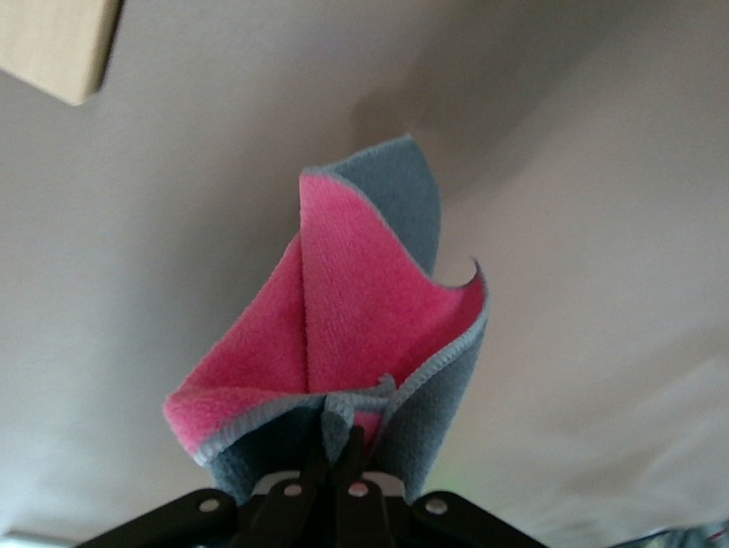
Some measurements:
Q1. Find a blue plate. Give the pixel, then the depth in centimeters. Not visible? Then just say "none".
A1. none

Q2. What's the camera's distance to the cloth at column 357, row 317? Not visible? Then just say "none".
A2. Around 17.1 cm.

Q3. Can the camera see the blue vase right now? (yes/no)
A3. No.

